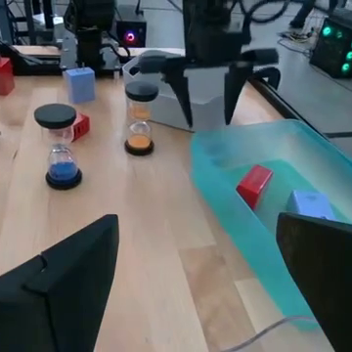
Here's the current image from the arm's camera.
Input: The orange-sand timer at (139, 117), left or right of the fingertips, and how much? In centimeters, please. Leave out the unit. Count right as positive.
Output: -5.7
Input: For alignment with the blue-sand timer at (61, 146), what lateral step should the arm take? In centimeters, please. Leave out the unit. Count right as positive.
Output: -14.5
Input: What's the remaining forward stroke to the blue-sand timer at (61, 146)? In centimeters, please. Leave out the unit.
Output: 27.6
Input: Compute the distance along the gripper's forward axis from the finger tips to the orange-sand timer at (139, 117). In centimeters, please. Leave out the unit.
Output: 35.3
